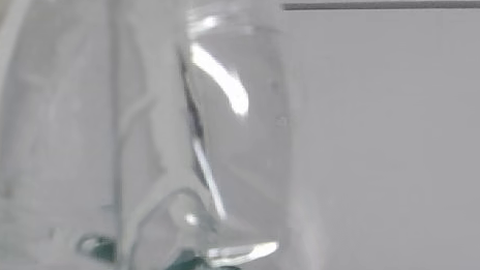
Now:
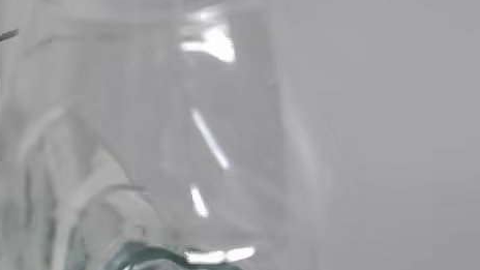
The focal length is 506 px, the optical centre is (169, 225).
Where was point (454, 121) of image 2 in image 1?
[460, 234]
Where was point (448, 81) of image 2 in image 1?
[465, 195]
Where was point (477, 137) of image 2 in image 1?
[476, 254]
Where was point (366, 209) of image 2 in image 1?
out of view
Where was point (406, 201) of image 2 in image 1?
out of view
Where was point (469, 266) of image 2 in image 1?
out of view
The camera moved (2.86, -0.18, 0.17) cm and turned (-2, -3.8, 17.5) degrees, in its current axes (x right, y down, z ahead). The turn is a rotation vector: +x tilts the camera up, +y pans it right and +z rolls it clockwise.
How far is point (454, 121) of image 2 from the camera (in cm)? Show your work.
Match in image 1: (460, 234)
Lens distortion: small
Corrected for the turn = (460, 234) rotated by (2, 3.8, -17.5) degrees = (493, 120)
Shift in x = 493 - 454 = 39 px
Pixels from centre = 493 - 169 = 324 px
Depth = (focal length * move right - pixels from centre * move ahead) / shift = (506 * 2.86 - 324 * 0.17) / 39 = (1447.16 - 55.08) / 39 = 1392.08 / 39 = 35.7 cm
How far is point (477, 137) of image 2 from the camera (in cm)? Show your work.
Match in image 1: (476, 254)
Lens distortion: small
Corrected for the turn = (476, 254) rotated by (2, 3.8, -17.5) degrees = (516, 134)
Shift in x = 516 - 477 = 39 px
Pixels from centre = 516 - 169 = 347 px
Depth = (focal length * move right - pixels from centre * move ahead) / shift = (506 * 2.86 - 347 * 0.17) / 39 = (1447.16 - 58.99) / 39 = 1388.17 / 39 = 35.6 cm
